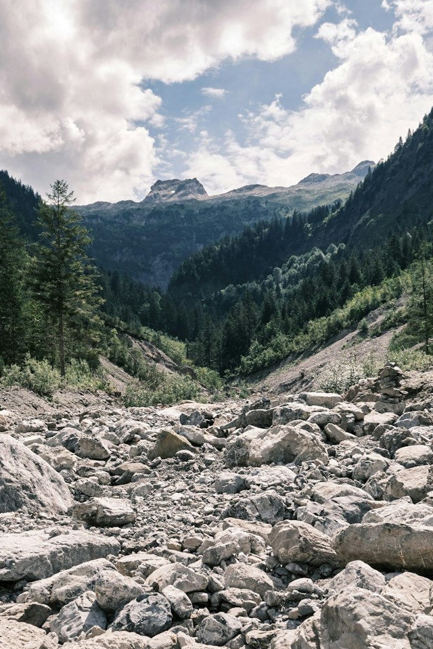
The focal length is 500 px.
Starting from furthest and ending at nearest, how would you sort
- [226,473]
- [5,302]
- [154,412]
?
[5,302] > [154,412] > [226,473]

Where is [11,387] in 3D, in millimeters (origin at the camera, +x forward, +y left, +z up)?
(22186, 9376, -2931)

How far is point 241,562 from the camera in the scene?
213 inches

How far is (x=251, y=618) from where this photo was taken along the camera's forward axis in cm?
455

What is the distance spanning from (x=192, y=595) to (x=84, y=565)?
1.46m

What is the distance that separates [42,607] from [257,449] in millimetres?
6302

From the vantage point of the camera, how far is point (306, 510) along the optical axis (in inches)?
264

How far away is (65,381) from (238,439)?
17241mm

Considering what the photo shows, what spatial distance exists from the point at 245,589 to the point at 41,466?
531 centimetres

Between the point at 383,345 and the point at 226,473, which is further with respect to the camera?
the point at 383,345

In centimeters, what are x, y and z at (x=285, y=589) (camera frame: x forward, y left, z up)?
(500, -71, -279)

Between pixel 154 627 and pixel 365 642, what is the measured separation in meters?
2.21

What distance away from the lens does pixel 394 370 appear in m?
16.5

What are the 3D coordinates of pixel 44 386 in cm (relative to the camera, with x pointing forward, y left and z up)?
(2290, 810, -299)

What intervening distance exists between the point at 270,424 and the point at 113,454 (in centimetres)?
449

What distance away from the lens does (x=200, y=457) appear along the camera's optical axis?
11481 mm

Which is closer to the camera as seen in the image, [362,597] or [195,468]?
[362,597]

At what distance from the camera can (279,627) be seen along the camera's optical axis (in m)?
4.35

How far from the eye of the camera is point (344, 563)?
203 inches

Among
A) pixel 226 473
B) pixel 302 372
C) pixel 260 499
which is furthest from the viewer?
pixel 302 372

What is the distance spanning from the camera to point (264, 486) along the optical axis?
27.5ft

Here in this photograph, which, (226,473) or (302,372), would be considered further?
(302,372)

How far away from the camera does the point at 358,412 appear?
43.4ft
